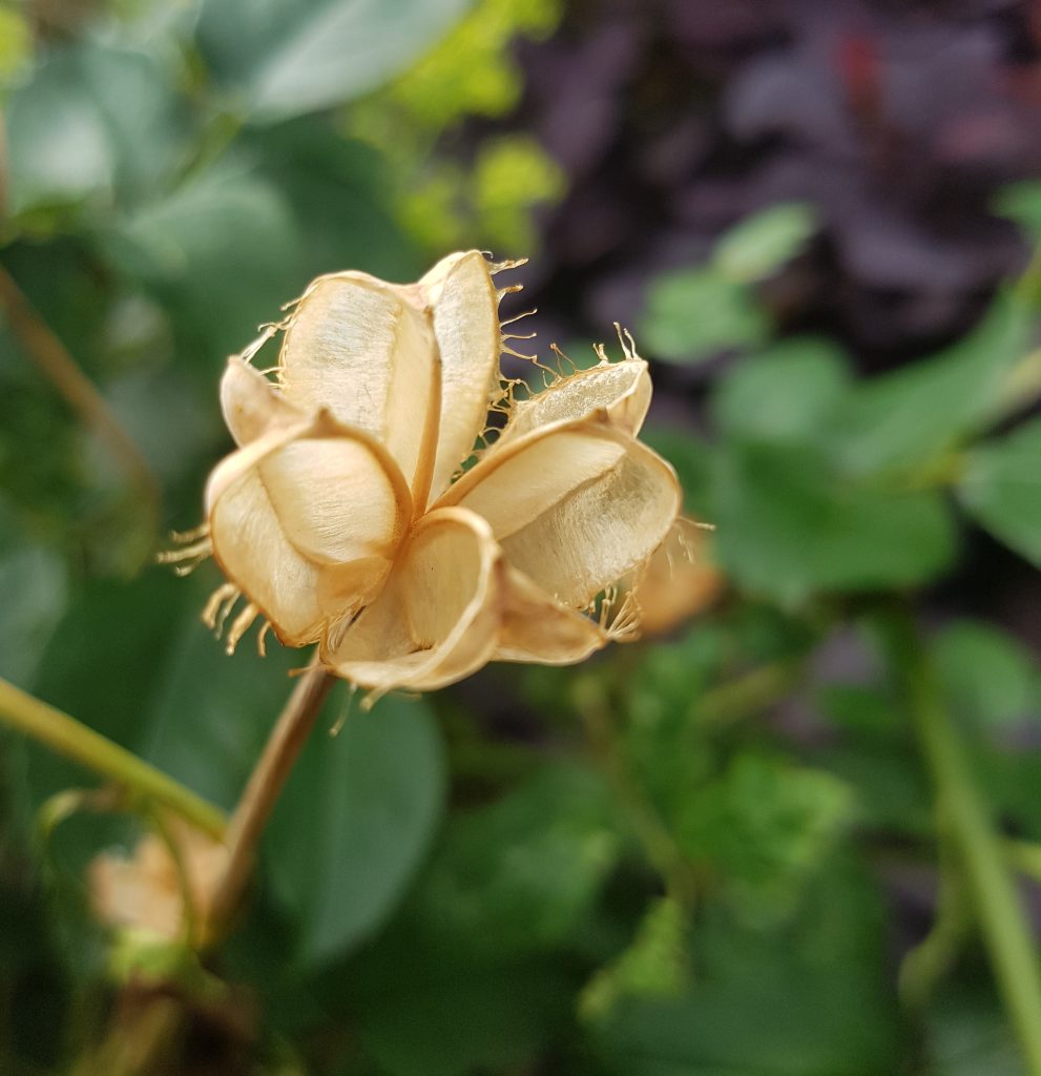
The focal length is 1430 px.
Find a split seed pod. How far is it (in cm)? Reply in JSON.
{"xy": [408, 496], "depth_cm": 9.1}
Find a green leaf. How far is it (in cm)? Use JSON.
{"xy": [355, 823], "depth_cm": 15.9}
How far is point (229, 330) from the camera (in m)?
0.16
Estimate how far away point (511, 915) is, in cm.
16.1
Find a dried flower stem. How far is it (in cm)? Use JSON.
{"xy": [264, 794], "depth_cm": 10.1}
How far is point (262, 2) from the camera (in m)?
0.19
